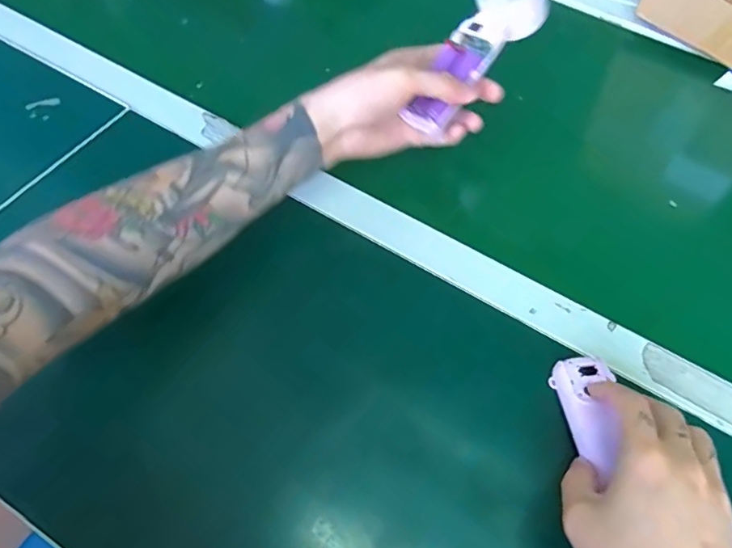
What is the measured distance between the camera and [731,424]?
1.265 feet

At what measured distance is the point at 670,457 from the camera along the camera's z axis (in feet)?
0.952

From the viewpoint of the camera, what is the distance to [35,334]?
317 millimetres

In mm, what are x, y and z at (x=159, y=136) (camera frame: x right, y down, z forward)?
(-210, -142, 560)

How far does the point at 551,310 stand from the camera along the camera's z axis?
1.420 ft

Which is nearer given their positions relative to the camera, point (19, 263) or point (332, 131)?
point (19, 263)

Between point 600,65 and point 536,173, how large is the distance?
219 millimetres

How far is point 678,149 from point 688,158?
1.8 centimetres

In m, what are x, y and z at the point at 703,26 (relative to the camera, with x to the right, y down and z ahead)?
(0.371, -0.273, 0.568)

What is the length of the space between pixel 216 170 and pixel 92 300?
115mm

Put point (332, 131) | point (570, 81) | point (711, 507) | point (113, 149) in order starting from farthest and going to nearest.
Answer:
1. point (570, 81)
2. point (113, 149)
3. point (332, 131)
4. point (711, 507)

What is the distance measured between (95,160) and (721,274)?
85.2cm

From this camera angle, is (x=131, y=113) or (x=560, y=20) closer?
(x=131, y=113)

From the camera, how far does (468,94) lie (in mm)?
421

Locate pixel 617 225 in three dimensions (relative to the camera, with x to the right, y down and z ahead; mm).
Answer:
(418, -81, 870)

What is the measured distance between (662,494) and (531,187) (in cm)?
69.1

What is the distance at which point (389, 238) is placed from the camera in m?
0.455

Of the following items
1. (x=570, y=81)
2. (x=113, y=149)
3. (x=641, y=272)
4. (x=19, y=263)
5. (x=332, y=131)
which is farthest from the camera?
(x=641, y=272)

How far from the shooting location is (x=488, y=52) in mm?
435

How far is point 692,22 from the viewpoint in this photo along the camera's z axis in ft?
1.882

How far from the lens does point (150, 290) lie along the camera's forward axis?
371mm

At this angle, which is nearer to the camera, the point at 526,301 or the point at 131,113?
the point at 526,301

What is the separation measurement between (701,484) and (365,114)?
0.326 m
